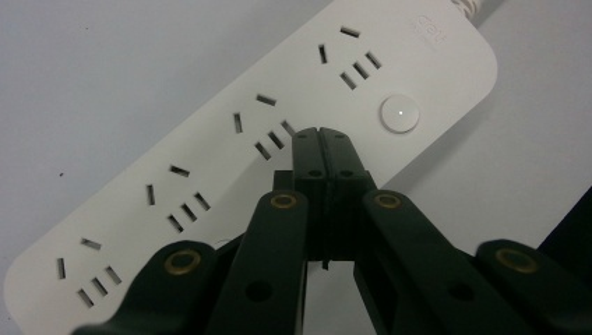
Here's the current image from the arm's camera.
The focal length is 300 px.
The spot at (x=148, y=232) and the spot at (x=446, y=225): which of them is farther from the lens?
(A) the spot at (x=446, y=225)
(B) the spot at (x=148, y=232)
A
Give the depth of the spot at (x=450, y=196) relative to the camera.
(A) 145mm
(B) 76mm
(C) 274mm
A
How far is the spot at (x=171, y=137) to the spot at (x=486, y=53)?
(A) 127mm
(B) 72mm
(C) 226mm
A
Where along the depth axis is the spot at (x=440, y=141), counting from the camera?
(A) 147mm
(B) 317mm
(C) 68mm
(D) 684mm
A
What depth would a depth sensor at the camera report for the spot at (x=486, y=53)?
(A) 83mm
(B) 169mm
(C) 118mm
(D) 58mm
C
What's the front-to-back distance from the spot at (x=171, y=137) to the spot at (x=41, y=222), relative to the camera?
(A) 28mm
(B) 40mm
A
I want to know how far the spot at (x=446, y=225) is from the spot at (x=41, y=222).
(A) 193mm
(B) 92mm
A
